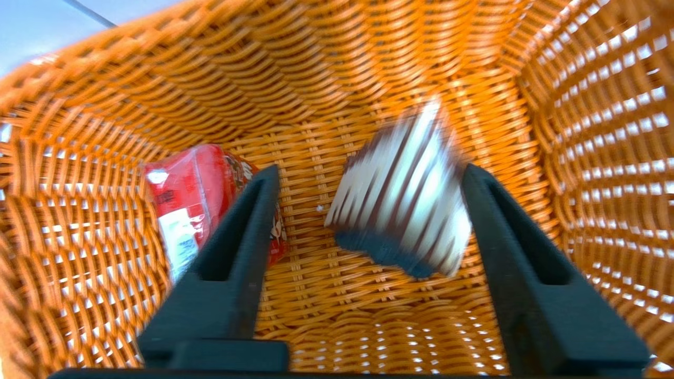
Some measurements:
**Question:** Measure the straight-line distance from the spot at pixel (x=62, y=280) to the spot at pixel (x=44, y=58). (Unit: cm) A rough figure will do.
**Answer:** roughly 10 centimetres

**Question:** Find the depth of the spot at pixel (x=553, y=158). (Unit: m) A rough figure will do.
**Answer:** 0.18 metres from the camera.

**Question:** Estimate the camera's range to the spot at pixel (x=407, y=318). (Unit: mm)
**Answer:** About 182 millimetres from the camera.

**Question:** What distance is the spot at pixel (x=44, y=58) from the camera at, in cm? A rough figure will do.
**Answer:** The spot at pixel (x=44, y=58) sits about 15 centimetres away.

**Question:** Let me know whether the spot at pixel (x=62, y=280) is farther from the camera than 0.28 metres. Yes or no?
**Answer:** No

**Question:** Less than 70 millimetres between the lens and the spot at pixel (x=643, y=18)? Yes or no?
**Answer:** No

